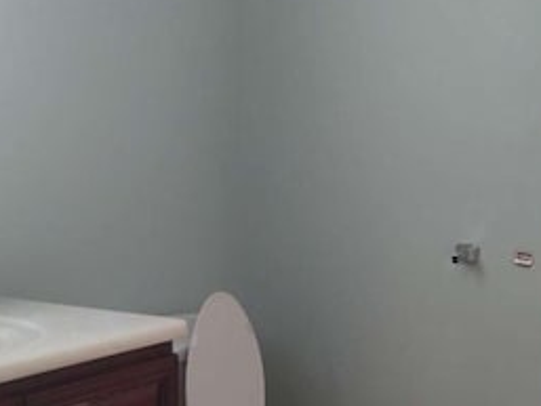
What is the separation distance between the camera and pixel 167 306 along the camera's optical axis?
2472mm

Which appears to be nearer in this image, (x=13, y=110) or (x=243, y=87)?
(x=13, y=110)

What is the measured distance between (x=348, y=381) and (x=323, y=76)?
90cm

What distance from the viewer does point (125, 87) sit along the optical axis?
230 cm

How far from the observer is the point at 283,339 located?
2.72 m

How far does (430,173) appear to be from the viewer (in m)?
2.47

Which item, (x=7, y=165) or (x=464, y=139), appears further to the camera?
(x=464, y=139)

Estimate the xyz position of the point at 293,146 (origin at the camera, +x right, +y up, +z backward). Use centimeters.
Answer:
(7, 17, -269)

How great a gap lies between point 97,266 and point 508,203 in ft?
3.54

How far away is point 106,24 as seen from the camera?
7.33 feet

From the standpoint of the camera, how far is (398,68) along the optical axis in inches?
98.8

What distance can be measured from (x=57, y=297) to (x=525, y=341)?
1.21 m

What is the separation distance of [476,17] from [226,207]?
901 mm

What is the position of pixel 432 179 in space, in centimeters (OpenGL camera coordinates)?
(45, 6, -247)

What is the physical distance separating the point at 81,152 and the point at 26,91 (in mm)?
216

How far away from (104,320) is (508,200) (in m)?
1.20

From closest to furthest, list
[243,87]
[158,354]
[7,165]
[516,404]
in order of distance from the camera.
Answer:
[158,354]
[7,165]
[516,404]
[243,87]

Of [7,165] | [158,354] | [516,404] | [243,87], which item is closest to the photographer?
[158,354]

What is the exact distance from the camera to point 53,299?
2.10 meters

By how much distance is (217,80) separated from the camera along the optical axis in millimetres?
2658

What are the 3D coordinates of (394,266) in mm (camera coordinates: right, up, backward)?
(354, -182, -2533)

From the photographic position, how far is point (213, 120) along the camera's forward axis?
2.64 metres

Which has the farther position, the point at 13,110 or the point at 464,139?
the point at 464,139
